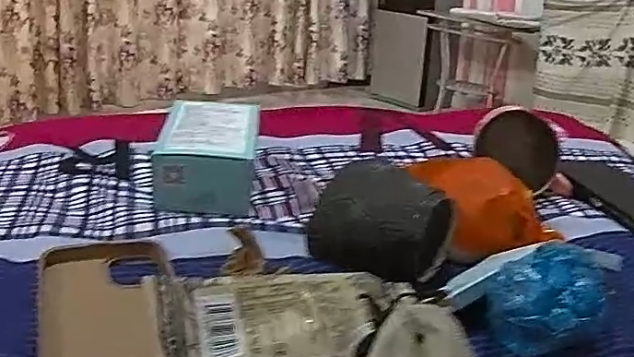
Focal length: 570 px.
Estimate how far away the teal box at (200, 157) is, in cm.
39.3
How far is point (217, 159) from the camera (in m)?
0.389
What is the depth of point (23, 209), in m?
0.386
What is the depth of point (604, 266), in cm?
30.6
